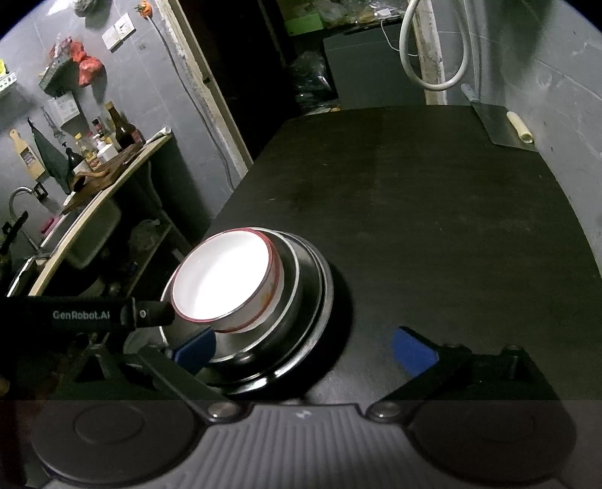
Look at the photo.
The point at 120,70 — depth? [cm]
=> About 72.1 cm.
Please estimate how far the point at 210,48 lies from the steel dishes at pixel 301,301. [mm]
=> About 1033 mm.
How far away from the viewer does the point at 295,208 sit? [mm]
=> About 350 mm.
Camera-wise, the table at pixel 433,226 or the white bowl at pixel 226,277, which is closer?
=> The white bowl.
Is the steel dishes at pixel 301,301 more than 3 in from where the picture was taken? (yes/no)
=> Yes.
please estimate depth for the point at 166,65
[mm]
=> About 709 mm.
